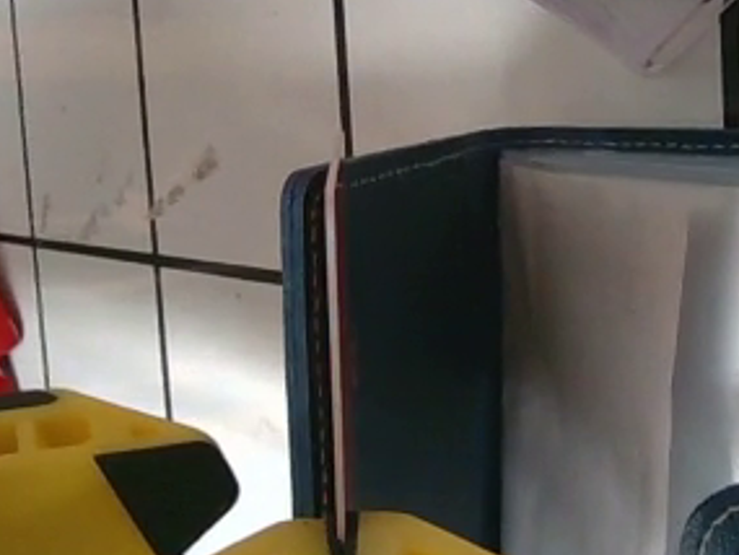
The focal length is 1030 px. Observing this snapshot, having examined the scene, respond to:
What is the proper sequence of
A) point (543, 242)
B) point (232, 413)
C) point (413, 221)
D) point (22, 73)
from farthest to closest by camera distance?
point (22, 73)
point (232, 413)
point (543, 242)
point (413, 221)

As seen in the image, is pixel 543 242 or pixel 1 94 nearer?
pixel 543 242

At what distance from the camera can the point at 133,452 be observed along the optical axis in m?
0.181

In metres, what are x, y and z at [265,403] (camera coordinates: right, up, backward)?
(-0.029, -0.035, -0.288)

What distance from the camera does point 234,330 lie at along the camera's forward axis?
0.966 ft

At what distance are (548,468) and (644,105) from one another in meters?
0.065

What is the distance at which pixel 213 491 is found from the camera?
189 mm

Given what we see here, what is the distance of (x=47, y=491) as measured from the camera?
0.179 metres

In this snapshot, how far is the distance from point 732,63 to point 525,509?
8.4 cm

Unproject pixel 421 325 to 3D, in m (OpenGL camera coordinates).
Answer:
(0.008, -0.007, -0.156)

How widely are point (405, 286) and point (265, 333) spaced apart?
0.449 feet

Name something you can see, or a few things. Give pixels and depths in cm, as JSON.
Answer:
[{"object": "card holder", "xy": [662, 346], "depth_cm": 15.7}]

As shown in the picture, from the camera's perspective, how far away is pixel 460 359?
17.0 cm

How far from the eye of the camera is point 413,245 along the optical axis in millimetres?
153

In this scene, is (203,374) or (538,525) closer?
(538,525)

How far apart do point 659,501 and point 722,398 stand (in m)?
0.021

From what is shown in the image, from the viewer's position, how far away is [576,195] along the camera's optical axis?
16.7 cm

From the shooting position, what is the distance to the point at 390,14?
0.225m
